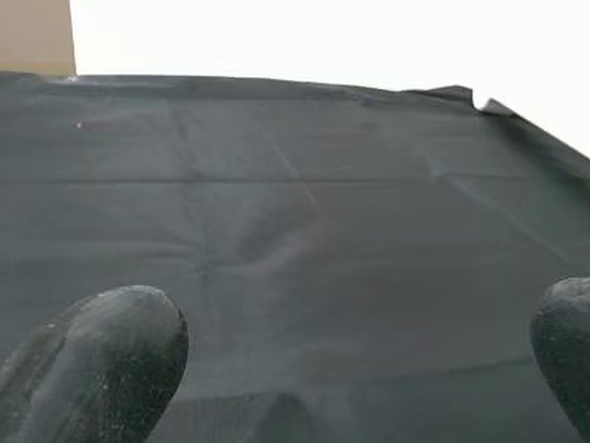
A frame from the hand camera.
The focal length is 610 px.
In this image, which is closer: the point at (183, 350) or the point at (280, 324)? point at (183, 350)
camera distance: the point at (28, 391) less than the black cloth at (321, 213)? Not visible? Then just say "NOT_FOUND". Yep.
